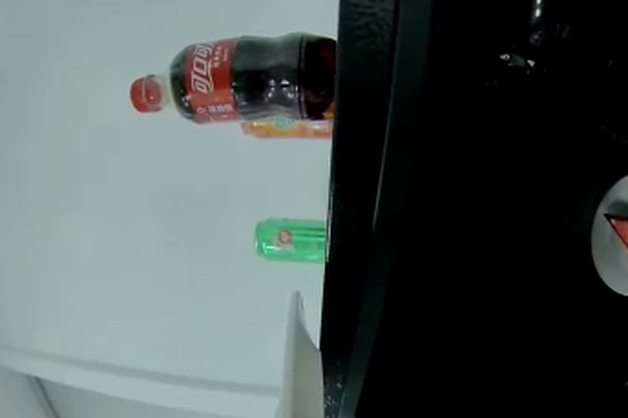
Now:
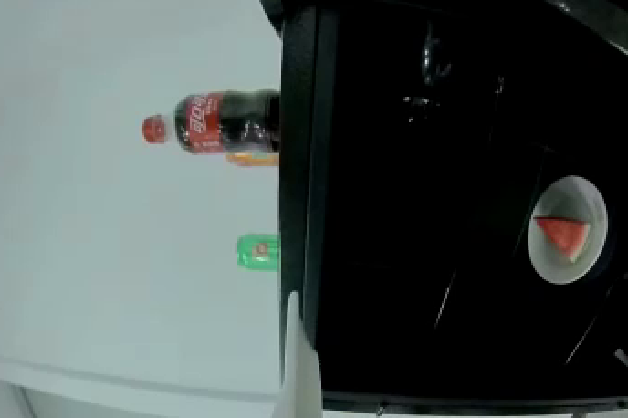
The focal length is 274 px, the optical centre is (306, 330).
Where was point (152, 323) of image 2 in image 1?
[165, 316]
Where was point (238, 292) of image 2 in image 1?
[257, 284]
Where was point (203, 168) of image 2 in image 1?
[217, 144]
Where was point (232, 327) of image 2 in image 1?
[251, 321]
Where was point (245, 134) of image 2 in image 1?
[270, 93]
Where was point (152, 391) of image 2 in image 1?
[167, 386]
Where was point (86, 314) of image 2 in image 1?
[96, 307]
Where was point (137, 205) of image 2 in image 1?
[144, 188]
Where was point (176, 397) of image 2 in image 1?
[192, 392]
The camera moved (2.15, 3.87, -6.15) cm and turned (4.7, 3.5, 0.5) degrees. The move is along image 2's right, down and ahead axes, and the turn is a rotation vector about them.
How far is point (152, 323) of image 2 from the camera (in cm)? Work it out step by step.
In image 1: (165, 316)
Lens distortion: too large to triangulate
Depth ≈ 68.9 cm
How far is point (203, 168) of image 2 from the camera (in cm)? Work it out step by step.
In image 1: (217, 144)
Lens distortion: too large to triangulate
Depth ≈ 54.0 cm
